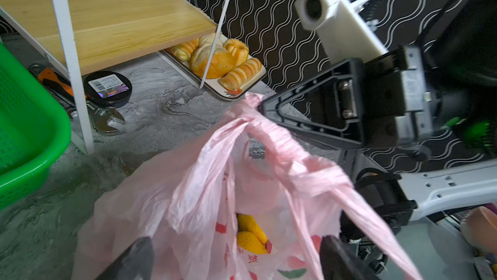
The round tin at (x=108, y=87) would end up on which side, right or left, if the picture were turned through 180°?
Right.

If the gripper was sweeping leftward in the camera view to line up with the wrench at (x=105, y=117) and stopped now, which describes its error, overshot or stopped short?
Stopped short.

